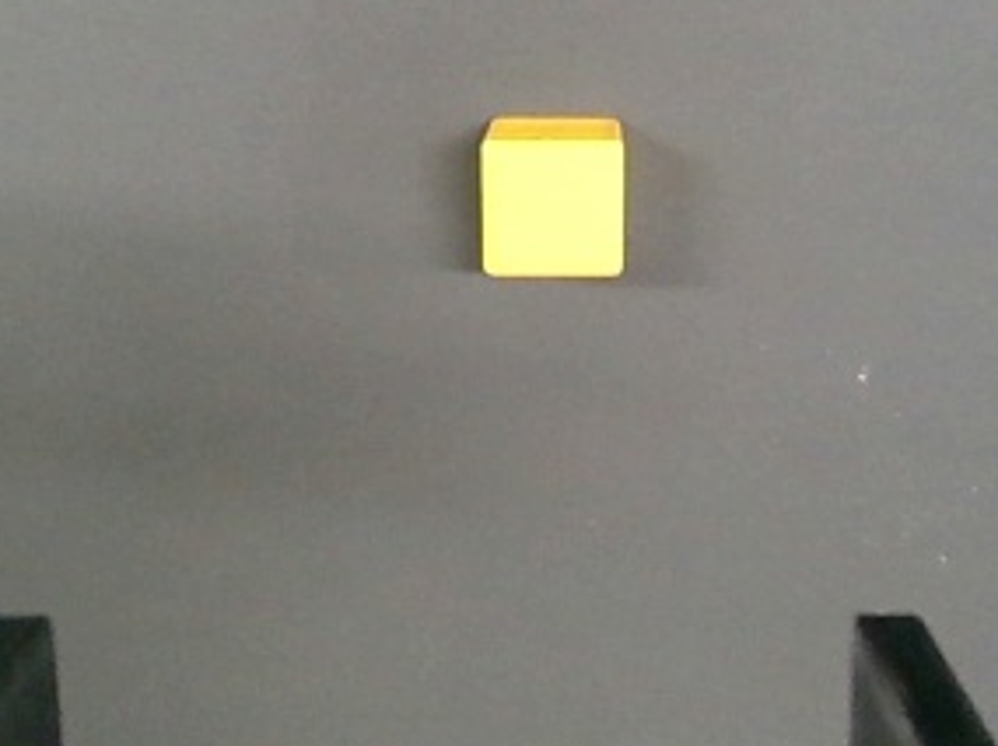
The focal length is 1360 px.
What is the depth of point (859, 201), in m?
0.528
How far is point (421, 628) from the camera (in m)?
0.572
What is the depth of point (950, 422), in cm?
54.5
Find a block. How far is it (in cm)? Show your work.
Position in the image: (551, 176)
Opposite edges: (481, 197), (625, 197)
Apparent size = 625 - 481 = 144 px
Physical size ≈ 5.1 cm
Distance from the camera = focal length · physical size / apparent size = 1360 · 5.1 / 144 = 48.2 cm
